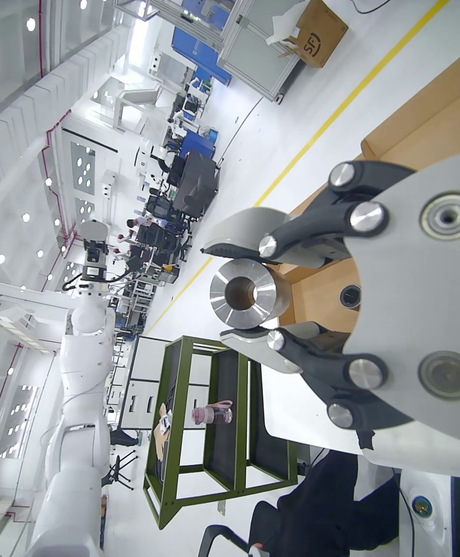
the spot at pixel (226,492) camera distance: 78.4 centimetres
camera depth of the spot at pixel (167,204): 411.5 centimetres
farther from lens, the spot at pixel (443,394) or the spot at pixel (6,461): the spot at pixel (6,461)
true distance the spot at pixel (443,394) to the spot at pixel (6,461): 831.8 centimetres
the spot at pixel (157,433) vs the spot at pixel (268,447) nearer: the spot at pixel (157,433)
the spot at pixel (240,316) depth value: 11.4 centimetres
